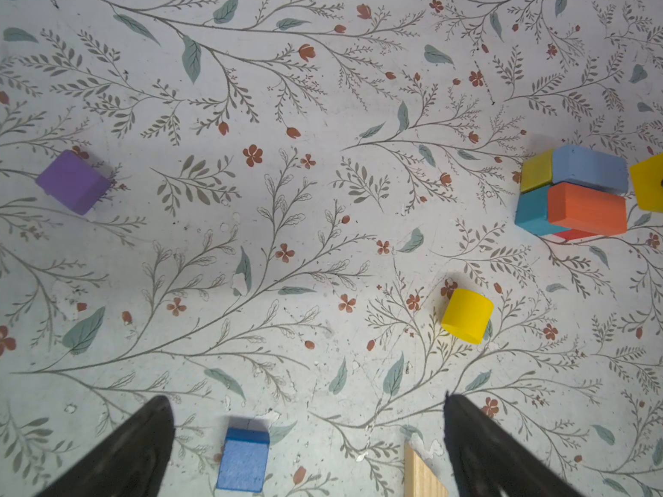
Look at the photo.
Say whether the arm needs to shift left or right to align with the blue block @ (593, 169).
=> right
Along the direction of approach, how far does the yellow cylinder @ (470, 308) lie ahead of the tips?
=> 11.4 cm
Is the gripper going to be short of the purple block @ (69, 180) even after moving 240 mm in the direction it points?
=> no
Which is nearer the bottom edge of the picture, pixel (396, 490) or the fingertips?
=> pixel (396, 490)
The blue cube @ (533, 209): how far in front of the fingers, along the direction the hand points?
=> 18.0 cm
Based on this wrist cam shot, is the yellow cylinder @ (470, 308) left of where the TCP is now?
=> no
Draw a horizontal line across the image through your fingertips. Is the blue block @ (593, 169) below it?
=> no
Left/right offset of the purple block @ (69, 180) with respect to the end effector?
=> 16.2 cm to the left
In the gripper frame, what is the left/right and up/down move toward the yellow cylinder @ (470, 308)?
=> 12.4 cm to the right, 5.0 cm down
